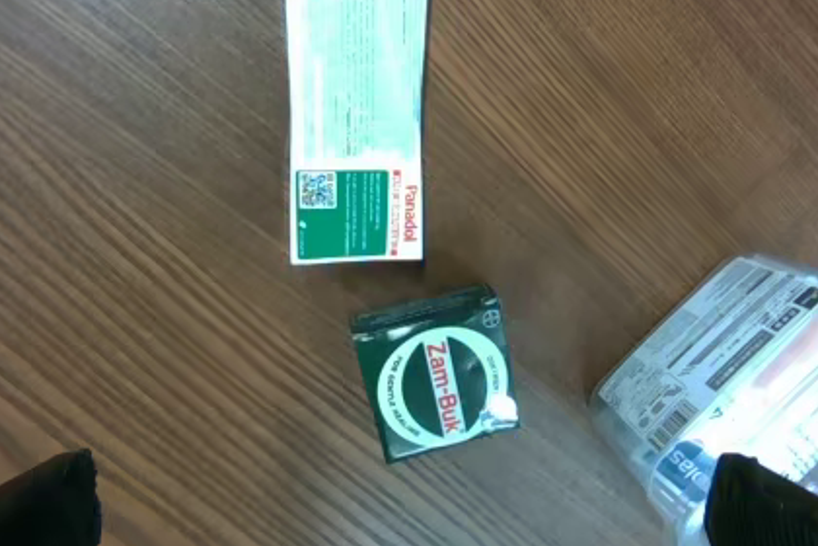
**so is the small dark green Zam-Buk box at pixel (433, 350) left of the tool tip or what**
No

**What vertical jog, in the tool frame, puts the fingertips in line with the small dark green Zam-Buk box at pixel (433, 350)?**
Down: 0.073 metres

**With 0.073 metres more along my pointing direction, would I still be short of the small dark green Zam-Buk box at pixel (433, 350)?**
Yes

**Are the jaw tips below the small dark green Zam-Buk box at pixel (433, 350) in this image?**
Yes

